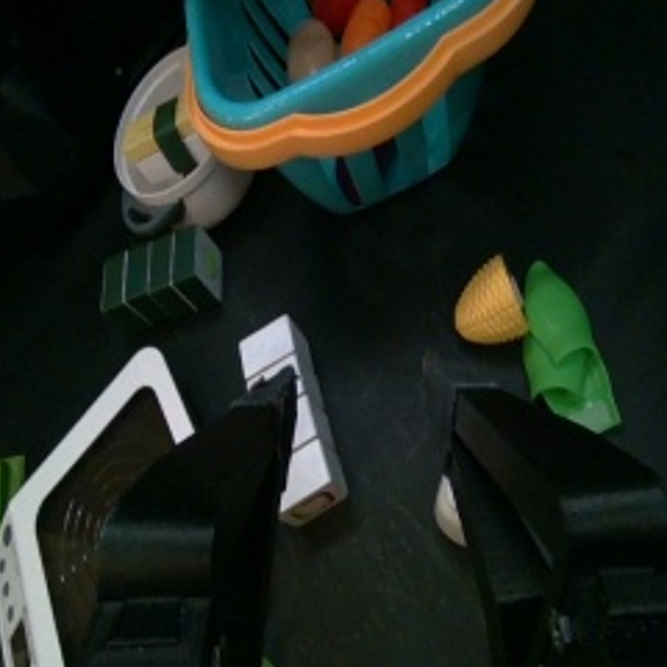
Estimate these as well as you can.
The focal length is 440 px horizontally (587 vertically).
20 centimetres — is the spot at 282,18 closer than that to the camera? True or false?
False
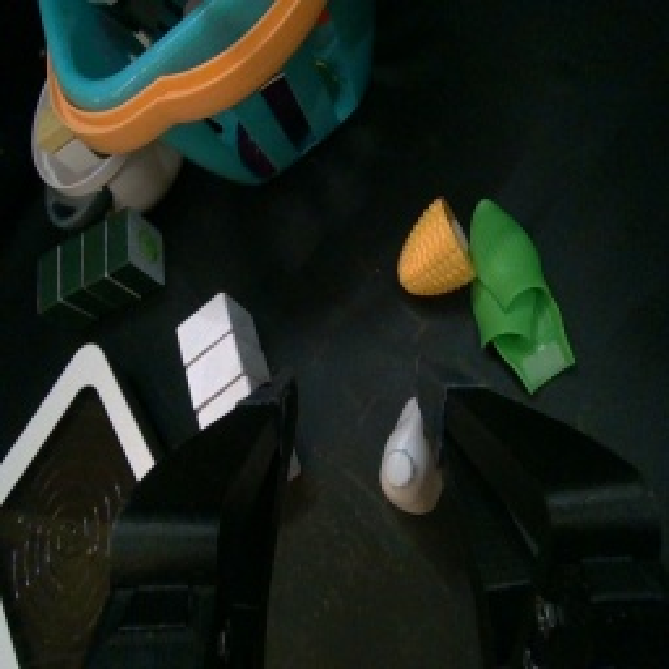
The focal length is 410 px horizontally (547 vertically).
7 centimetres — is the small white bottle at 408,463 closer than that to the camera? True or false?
False
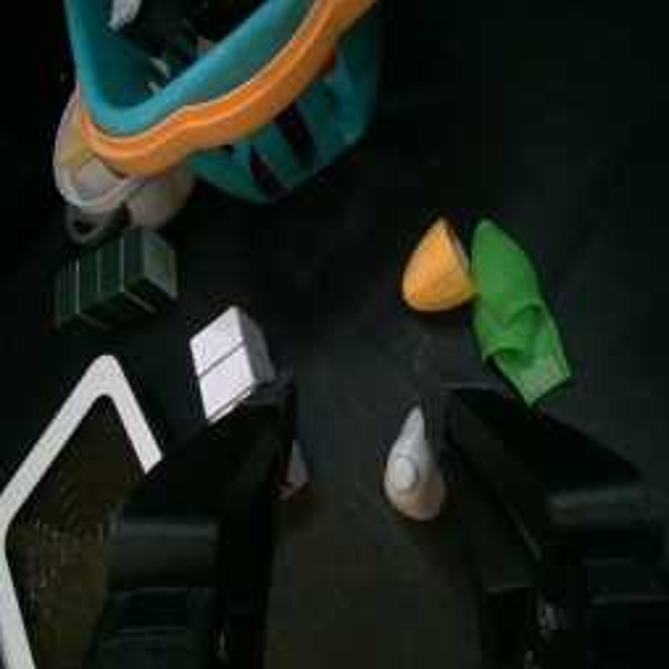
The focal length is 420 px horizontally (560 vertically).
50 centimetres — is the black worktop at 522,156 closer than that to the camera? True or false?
True
